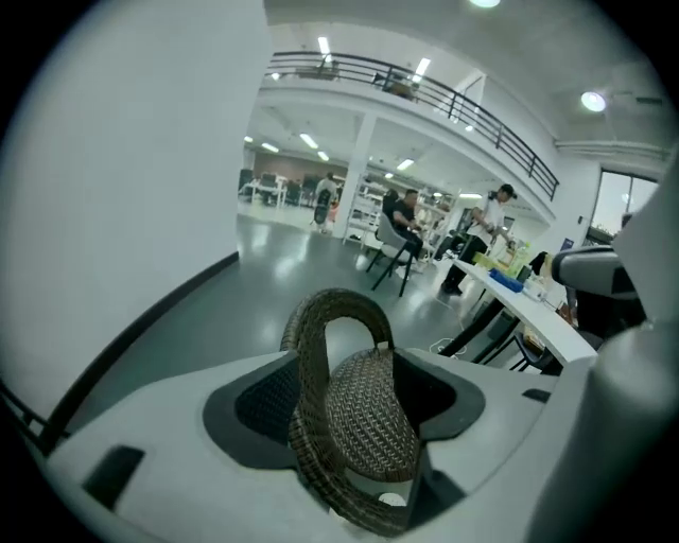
Kindly provide the distance between point (x=226, y=290) and point (x=260, y=309). I need it in m. Close to 0.342m.
Report the depth value at point (x=248, y=309). I need it in m. 1.000m or so.
dist point (x=241, y=284) to point (x=229, y=312), in m? That's roughly 0.316m.
